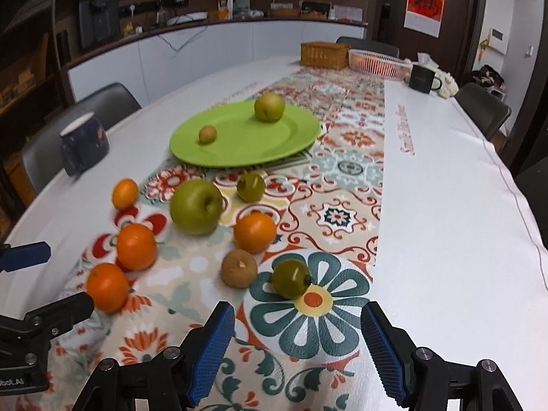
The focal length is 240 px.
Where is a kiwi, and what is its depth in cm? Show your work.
Position in the image: (238, 269)
Edge pixels: (231, 287), (245, 251)
Apparent size = √((245 - 231)² + (287 - 251)²) = 39 px
Actual size ≈ 2.9 cm
Distance = focal length × actual size / apparent size = 240 × 2.9 / 39 = 17.8 cm
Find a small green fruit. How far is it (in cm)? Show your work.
Position in the image: (291, 278)
Edge pixels: (283, 260), (298, 297)
Apparent size = √((298 - 283)² + (297 - 260)²) = 40 px
Actual size ≈ 2.8 cm
Distance = focal length × actual size / apparent size = 240 × 2.8 / 40 = 16.8 cm
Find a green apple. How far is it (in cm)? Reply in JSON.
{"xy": [196, 206], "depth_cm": 18.2}
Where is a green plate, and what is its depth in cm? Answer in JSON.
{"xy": [238, 151], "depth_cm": 29.6}
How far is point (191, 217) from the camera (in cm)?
18.2
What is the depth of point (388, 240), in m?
0.217
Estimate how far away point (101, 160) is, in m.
0.310
